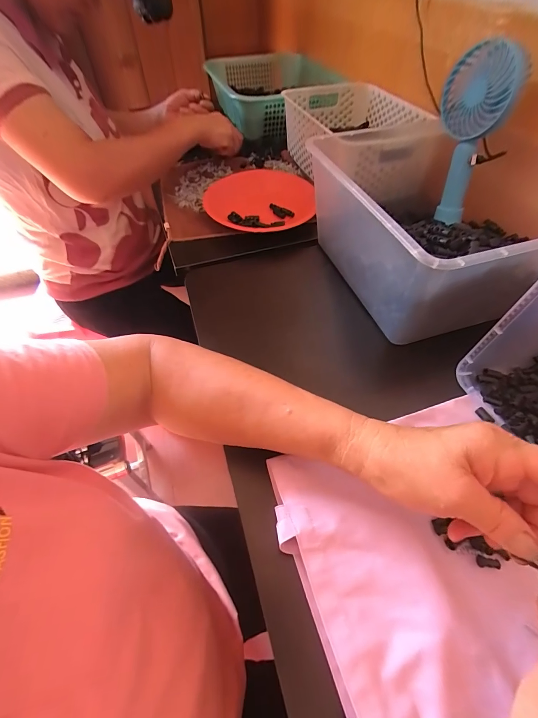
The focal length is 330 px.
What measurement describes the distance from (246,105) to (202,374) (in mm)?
697

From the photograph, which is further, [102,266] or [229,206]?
[102,266]

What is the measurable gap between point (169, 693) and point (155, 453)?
942mm

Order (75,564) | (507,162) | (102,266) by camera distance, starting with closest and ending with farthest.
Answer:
1. (75,564)
2. (507,162)
3. (102,266)

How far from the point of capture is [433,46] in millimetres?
606

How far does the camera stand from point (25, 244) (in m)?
0.69

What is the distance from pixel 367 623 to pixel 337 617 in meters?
0.02

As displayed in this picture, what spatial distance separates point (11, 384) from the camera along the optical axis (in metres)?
0.21

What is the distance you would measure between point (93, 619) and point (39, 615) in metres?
0.03

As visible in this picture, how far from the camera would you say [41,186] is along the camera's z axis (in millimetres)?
569

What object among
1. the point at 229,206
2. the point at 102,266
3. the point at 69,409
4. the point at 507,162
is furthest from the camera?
the point at 102,266

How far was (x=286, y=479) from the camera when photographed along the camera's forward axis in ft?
0.95

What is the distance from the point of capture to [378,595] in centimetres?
23.9

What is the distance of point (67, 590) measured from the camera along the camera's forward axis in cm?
19.5

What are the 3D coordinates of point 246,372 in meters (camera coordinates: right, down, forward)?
(-0.021, 0.012, 0.294)

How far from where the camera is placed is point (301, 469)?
0.970ft

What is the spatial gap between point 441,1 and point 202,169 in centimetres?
49.2

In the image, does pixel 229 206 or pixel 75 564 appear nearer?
pixel 75 564

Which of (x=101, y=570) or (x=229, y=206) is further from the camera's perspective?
(x=229, y=206)

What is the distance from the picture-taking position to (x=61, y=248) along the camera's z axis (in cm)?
65.3

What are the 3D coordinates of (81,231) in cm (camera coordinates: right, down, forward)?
(-37.9, -25.8, 65.9)

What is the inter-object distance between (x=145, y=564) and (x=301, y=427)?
0.16 m

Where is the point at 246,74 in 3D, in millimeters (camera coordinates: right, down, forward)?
(-68, -867, 993)
